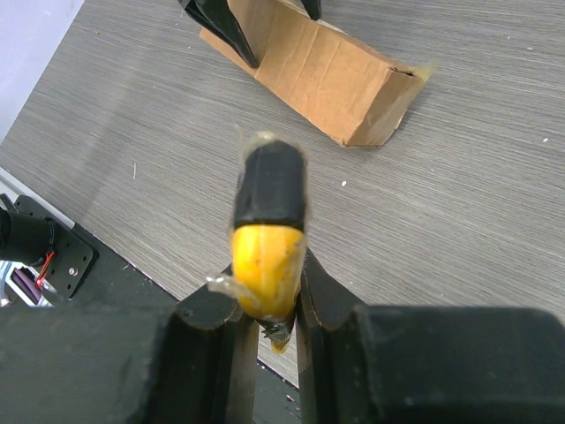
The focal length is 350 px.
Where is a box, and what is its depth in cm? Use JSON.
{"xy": [354, 92], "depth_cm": 27.3}
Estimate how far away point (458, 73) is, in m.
0.329
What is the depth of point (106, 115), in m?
0.503
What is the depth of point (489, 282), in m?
0.277
